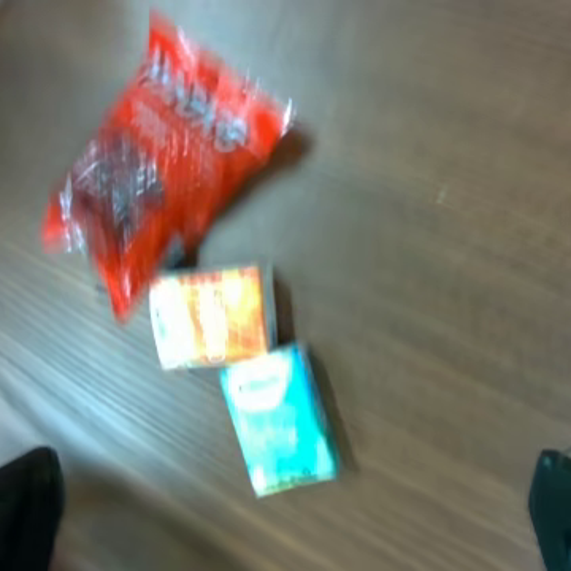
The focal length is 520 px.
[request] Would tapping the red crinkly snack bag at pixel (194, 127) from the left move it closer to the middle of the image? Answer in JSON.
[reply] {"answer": "yes"}
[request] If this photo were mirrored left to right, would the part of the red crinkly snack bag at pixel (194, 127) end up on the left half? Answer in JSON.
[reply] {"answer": "no"}
